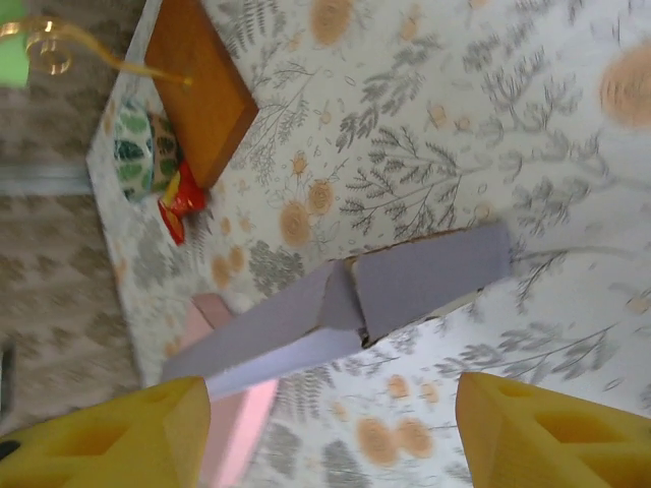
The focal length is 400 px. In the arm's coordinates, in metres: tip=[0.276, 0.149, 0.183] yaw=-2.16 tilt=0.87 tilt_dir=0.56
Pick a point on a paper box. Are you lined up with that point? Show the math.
Paper box: at (353, 300)
Spot straight below the gripper: (568, 280)
Offset right in the image ≈ -0.028 m
Offset up in the image ≈ 0.010 m (measured in the arm's xy plane; from this camera angle, the point appears below the landing spot)
Image right, in the arm's axes = (cos(yaw), sin(yaw)) = (cos(-2.16), sin(-2.16)) = (-0.556, -0.831)
Image up, in the arm's axes = (-sin(yaw), cos(yaw)) = (0.831, -0.556)
Move = offset right × image right + offset up × image up = -0.028 × (-0.556, -0.831) + 0.010 × (0.831, -0.556) = (0.024, 0.018) m
New position = tip + move = (0.276, 0.149) + (0.024, 0.018) = (0.300, 0.167) m
Distance to move = √(0.024² + 0.018²) = 0.030 m
Lined up (within 0.02 m)? 0.030 ≥ 0.02, so no
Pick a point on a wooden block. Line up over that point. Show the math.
Wooden block: at (211, 112)
Spot straight below the gripper: (568, 280)
Offset right in the image ≈ -0.325 m
Offset up in the image ≈ 0.133 m
Image right, in the arm's axes = (cos(yaw), sin(yaw)) = (cos(-2.16), sin(-2.16)) = (-0.556, -0.831)
Image up, in the arm's axes = (-sin(yaw), cos(yaw)) = (0.831, -0.556)
Move = offset right × image right + offset up × image up = -0.325 × (-0.556, -0.831) + 0.133 × (0.831, -0.556) = (0.291, 0.196) m
New position = tip + move = (0.276, 0.149) + (0.291, 0.196) = (0.567, 0.345) m
Distance to move = √(0.291² + 0.196²) = 0.351 m
Lined up before the move (within 0.02 m)? 0.351 ≥ 0.02, so no
